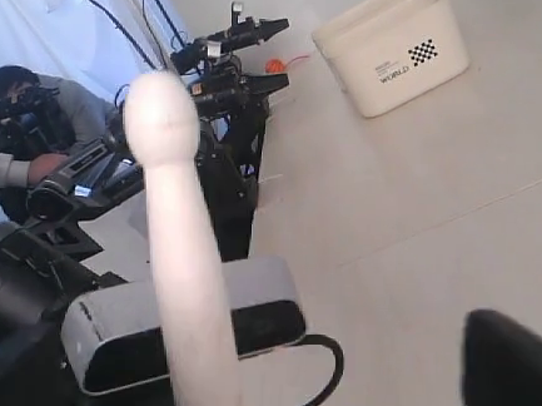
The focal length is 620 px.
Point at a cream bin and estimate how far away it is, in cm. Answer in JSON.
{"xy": [393, 45], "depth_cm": 112.4}
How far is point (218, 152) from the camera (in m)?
1.086
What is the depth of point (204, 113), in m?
1.083
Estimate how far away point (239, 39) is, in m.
1.565
